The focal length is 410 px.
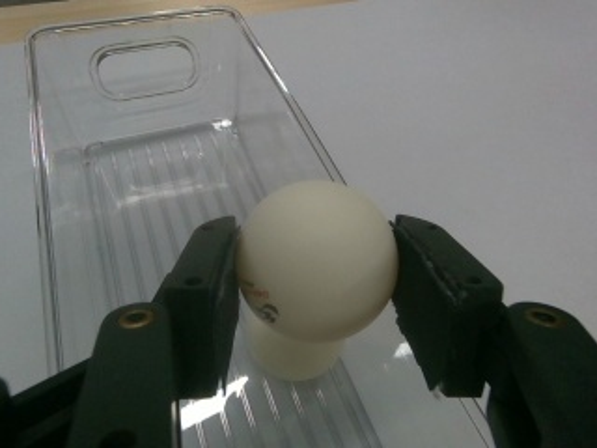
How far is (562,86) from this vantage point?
0.330 meters

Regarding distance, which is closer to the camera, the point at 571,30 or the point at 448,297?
the point at 448,297

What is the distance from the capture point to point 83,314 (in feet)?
0.594

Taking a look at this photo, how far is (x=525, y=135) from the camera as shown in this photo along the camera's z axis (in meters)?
0.291

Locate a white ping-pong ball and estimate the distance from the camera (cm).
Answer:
[316, 258], 7.1 cm

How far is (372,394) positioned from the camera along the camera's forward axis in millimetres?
177

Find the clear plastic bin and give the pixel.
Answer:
(68, 168)

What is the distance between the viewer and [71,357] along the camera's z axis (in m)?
0.171

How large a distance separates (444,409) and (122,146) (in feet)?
0.720

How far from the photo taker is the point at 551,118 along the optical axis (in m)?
0.305

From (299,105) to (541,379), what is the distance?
245mm

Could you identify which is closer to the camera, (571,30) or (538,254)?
(538,254)

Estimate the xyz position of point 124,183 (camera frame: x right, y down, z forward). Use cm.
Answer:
(-9.8, -2.3, 22.3)

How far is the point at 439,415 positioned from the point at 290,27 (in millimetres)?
297

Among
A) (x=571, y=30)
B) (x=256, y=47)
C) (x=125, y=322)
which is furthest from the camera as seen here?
(x=571, y=30)

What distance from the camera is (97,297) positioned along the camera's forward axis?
186 millimetres

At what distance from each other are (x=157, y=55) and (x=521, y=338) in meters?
0.296

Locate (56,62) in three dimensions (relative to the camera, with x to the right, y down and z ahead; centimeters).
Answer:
(-11.8, -7.9, 19.1)

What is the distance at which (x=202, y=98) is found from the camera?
267 mm
